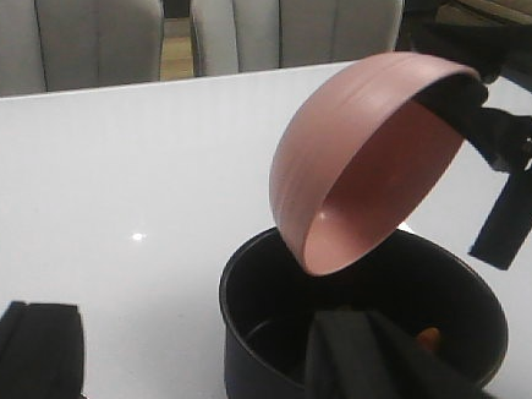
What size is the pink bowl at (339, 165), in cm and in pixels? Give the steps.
Physical span: about 11.9 cm
Edge pixels: (287, 244), (439, 57)
Span in pixels = sqrt((439 - 287)^2 + (244 - 57)^2) = 241 px
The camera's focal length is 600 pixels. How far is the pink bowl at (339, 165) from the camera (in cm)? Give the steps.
Distance from the camera = focal length * physical span / span in pixels = 600 * 11.9 / 241 = 29.6 cm
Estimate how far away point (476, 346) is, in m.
0.351
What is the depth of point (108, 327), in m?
0.472
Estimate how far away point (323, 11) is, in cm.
134.7
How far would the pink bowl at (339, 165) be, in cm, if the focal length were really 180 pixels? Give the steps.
Distance from the camera = focal length * physical span / span in pixels = 180 * 11.9 / 241 = 8.9 cm
